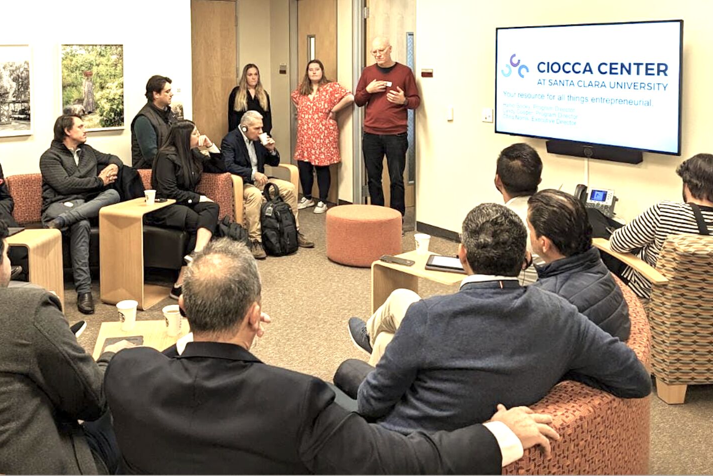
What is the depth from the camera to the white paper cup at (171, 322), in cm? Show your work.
Edges: (170, 304), (176, 337)
Actual size across the view: about 13.7 cm
Apparent size = sqrt((176 - 170)^2 + (337 - 304)^2) = 34 px
Focal length: about 880 px
Distance from the camera = focal length * actual size / apparent size = 880 * 13.7 / 34 = 354.6 cm
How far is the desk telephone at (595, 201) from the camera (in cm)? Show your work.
Edges: (573, 194), (615, 203)
Actual size across the view: about 29.7 cm
Apparent size = sqrt((615 - 573)^2 + (203 - 194)^2) = 43 px
Distance from the camera = focal length * actual size / apparent size = 880 * 29.7 / 43 = 607.8 cm
